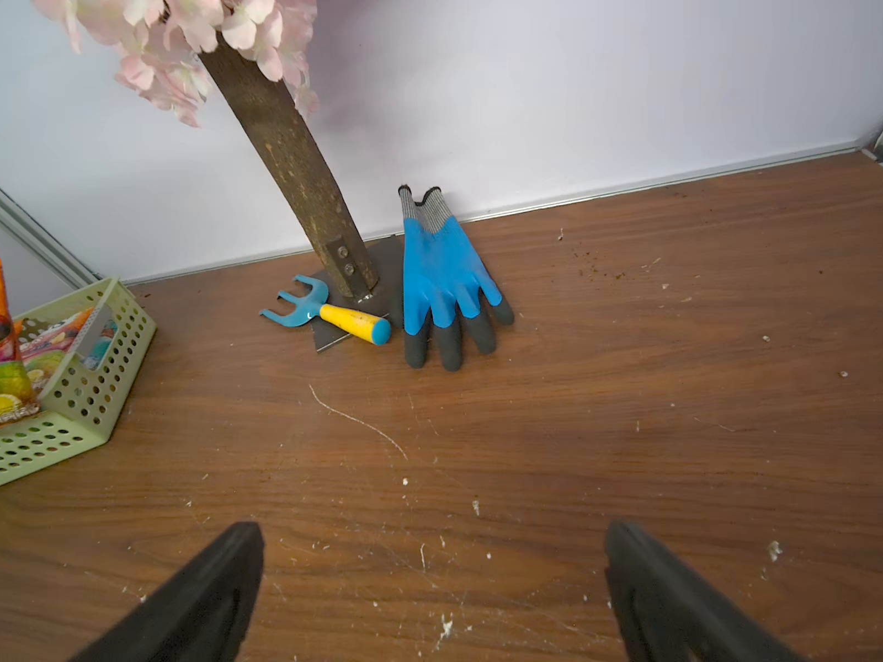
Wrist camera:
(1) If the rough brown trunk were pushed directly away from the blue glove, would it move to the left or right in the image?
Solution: left
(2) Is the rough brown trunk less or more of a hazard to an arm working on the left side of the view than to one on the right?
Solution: more
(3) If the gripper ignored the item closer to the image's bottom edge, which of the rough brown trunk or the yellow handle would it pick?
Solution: the rough brown trunk
